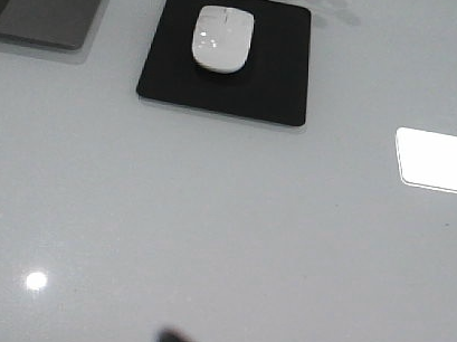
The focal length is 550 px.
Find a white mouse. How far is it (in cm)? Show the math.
Position in the image: (222, 28)
Edge pixels: (193, 34), (249, 44)
Size in pixels = sqrt((249 - 193)**2 + (44 - 34)**2) = 57 px
Actual size ~ 5.7 cm
Distance from the camera = focal length * actual size / size in pixels = 550 * 5.7 / 57 = 55.0 cm
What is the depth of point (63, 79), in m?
0.519
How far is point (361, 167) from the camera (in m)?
0.507
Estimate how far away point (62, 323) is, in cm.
37.5
